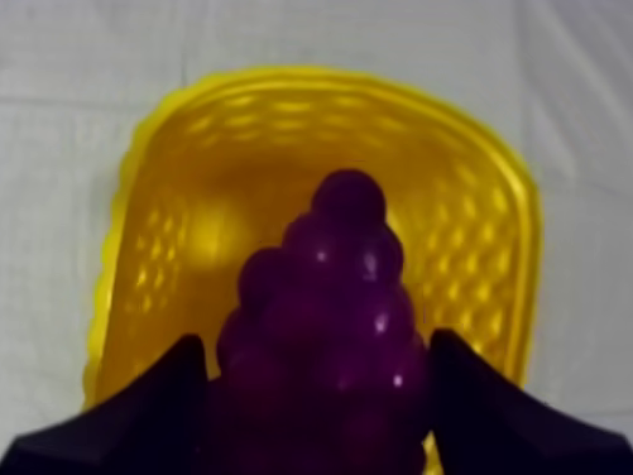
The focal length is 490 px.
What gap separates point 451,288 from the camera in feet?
0.84

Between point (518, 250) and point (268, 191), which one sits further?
point (268, 191)

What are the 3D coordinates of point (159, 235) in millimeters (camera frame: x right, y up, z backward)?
(-69, 1, -210)

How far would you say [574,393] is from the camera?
300mm

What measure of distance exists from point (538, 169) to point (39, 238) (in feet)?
1.07

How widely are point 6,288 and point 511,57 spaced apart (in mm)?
371

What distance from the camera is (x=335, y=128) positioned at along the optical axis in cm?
22.6

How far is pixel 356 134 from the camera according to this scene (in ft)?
0.76

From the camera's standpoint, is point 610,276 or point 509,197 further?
point 610,276

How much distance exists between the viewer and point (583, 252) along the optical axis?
30.9 centimetres

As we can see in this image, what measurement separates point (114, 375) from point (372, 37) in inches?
9.97

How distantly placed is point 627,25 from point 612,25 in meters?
0.02

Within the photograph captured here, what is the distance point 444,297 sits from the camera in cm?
26.3

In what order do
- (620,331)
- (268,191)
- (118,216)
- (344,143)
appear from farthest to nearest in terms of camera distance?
1. (620,331)
2. (268,191)
3. (344,143)
4. (118,216)

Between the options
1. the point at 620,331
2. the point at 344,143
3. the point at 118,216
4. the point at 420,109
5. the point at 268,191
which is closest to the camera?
the point at 118,216

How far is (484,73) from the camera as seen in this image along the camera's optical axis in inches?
12.25

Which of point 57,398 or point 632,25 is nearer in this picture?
point 57,398

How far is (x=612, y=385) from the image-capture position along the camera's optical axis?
0.30 m

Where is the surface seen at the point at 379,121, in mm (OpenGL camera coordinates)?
(28, 52, -216)

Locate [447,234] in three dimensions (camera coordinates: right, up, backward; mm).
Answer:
(71, 2, -258)

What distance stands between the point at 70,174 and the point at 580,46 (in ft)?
1.24

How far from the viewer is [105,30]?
0.28 meters

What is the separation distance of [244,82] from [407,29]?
173 mm
